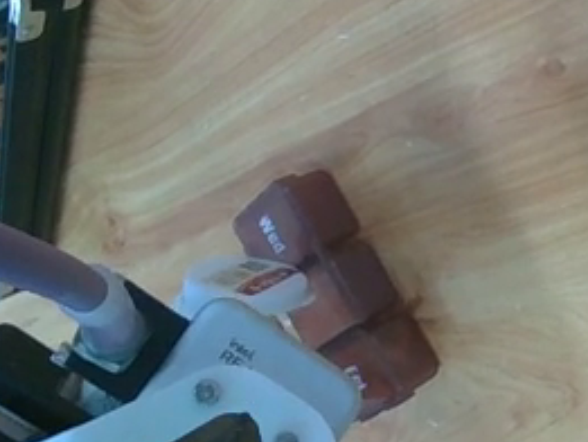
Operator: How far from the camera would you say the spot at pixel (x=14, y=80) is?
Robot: About 0.43m
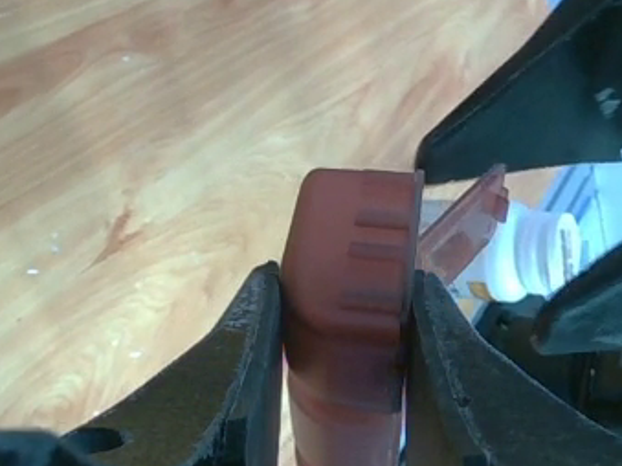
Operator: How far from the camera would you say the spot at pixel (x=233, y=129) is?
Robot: About 0.34m
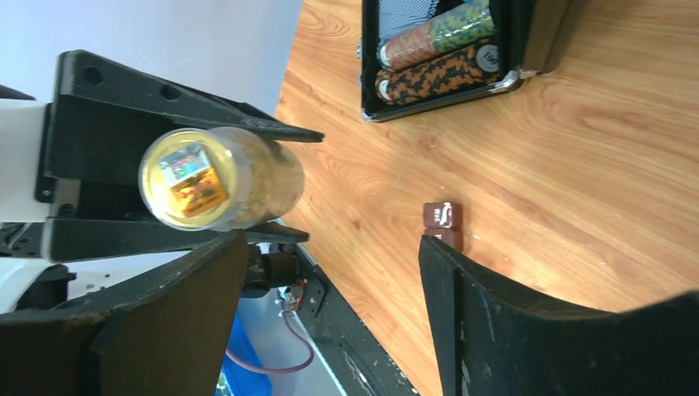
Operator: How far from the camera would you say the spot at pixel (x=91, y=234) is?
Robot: About 0.17m
